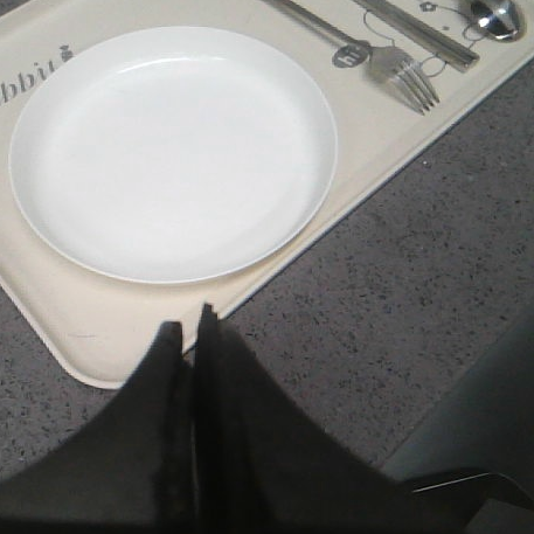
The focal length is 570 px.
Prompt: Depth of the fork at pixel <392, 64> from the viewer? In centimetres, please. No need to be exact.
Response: That's 35 cm.

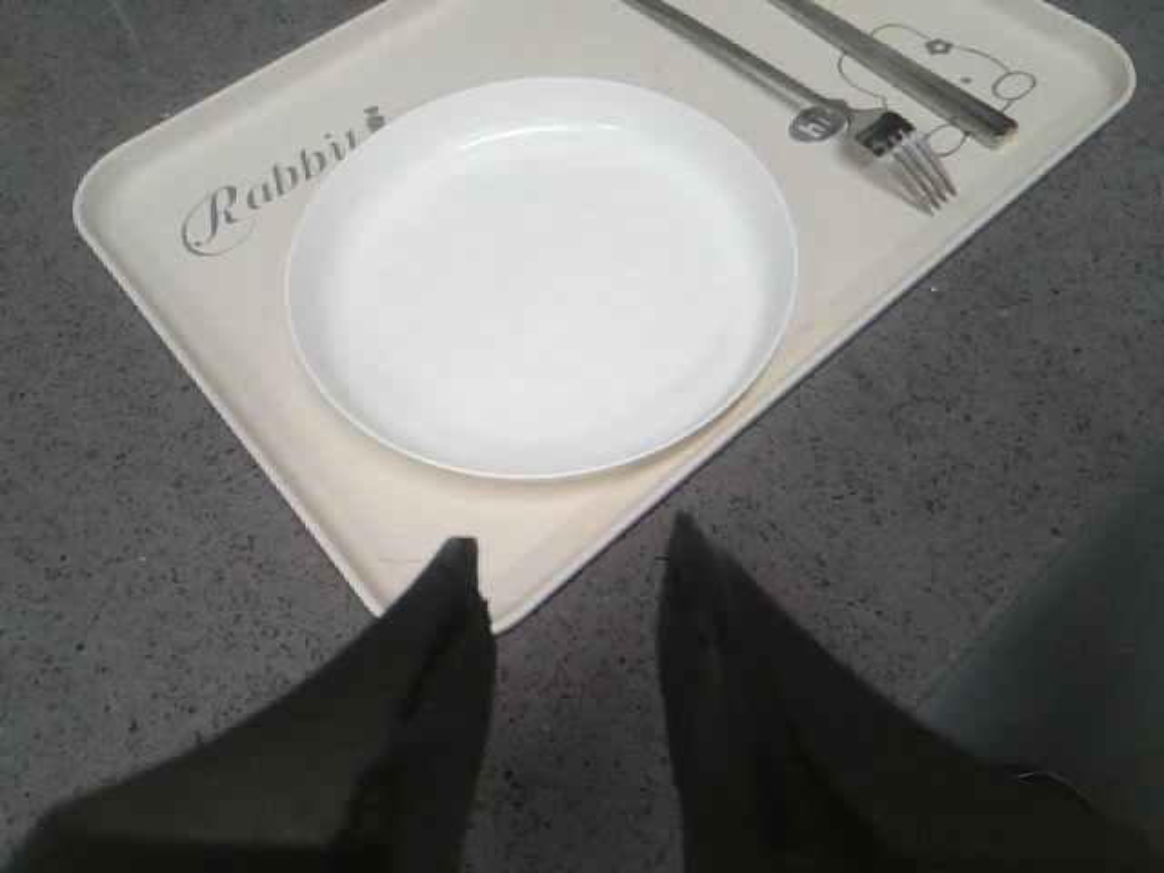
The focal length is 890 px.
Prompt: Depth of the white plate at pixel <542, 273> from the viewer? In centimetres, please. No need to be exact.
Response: That's 34 cm.

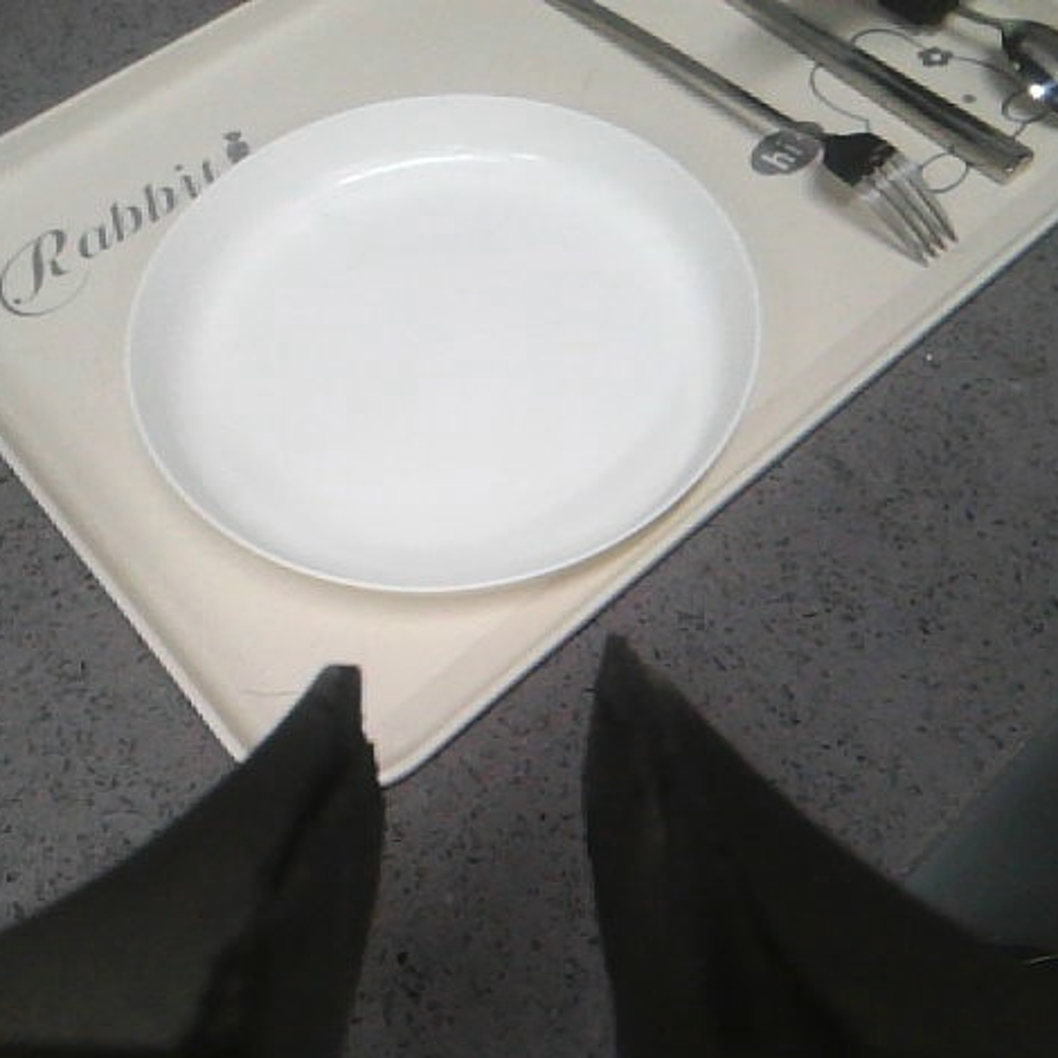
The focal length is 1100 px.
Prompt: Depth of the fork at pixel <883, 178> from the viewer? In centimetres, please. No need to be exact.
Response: That's 35 cm.

